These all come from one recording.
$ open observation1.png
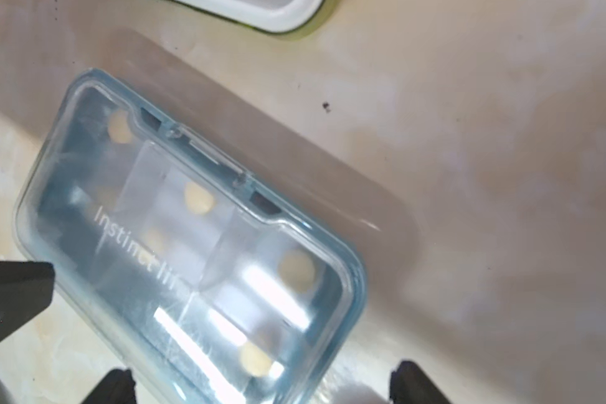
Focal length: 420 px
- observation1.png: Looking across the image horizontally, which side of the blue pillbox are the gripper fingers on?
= right
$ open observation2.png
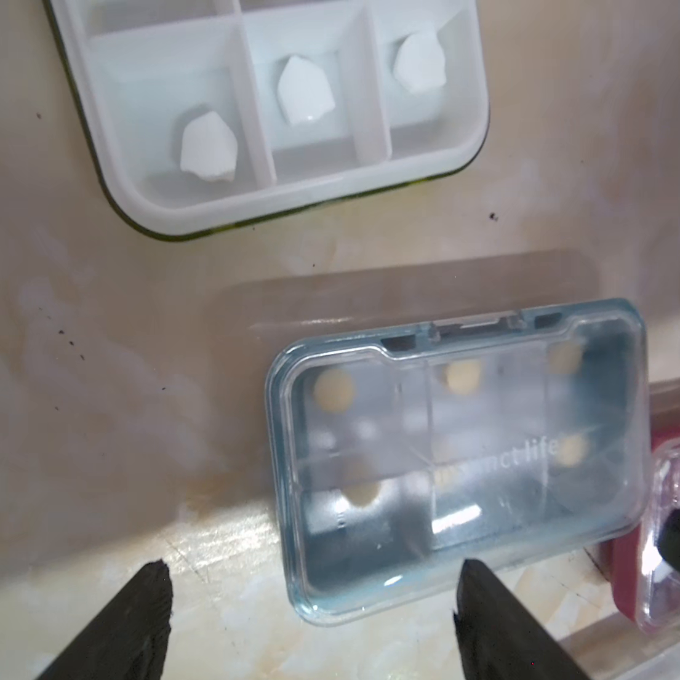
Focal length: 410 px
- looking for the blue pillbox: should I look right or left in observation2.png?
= right
